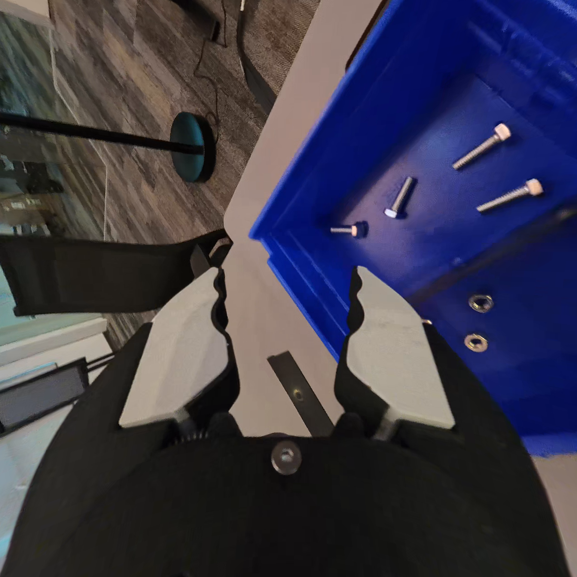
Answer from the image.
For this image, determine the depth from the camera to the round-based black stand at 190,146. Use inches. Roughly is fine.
55
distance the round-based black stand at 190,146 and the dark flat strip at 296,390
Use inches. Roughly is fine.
59
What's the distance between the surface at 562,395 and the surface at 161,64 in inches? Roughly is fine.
86
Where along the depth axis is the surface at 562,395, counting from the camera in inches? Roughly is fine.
8
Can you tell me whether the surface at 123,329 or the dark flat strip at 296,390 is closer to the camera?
dark flat strip at 296,390
